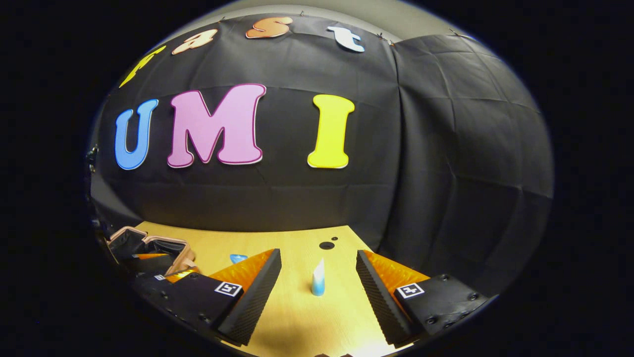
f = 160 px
pixel (331, 273) distance from lens: 0.386 meters
shallower of pixel (347, 157) and pixel (277, 151): pixel (277, 151)
pixel (269, 100) depth (from camera): 0.434 meters
measured depth of pixel (253, 254): 0.450 meters
farthest of pixel (326, 276) and pixel (227, 220): pixel (227, 220)
